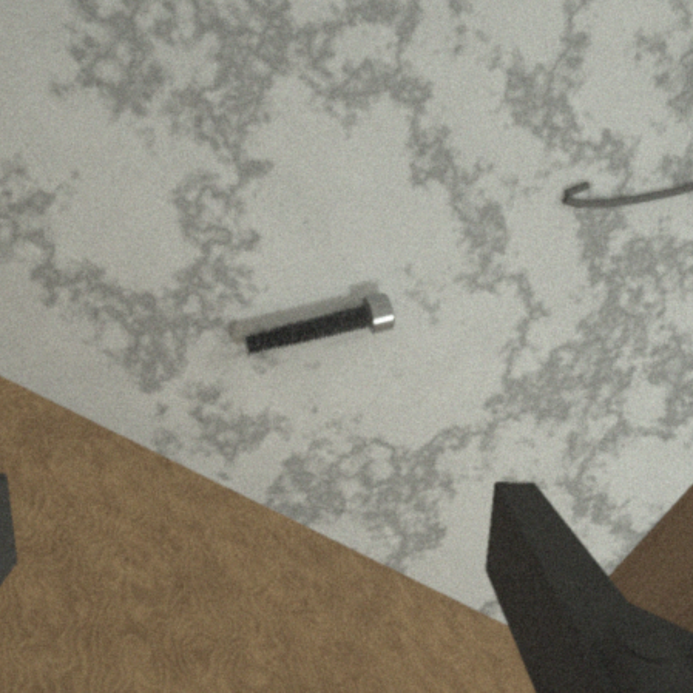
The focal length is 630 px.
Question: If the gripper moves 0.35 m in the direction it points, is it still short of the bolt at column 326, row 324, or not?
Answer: no

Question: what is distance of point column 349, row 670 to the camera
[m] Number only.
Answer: 0.349

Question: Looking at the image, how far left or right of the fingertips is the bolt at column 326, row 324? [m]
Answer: 0.019 right

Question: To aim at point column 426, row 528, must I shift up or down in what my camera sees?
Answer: down

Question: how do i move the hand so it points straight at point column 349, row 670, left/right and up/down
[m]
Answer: 0.031 right, 0.216 down

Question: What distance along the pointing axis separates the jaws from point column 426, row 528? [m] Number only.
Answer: 0.331

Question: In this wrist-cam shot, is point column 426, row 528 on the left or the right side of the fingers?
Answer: right

